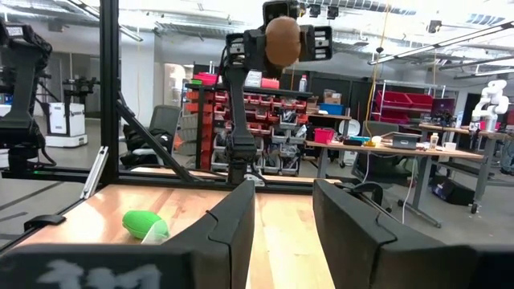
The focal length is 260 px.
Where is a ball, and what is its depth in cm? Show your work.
Pixel: (283, 29)
Opposite edges: (266, 41), (299, 41)
Size in pixels = 299 - 266 = 33 px
Physical size ≈ 4.6 cm
Depth = focal length * physical size / size in pixels = 260 * 4.6 / 33 = 36.2 cm
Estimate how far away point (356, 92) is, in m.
4.65
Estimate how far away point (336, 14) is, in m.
3.97
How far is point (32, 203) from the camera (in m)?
2.34
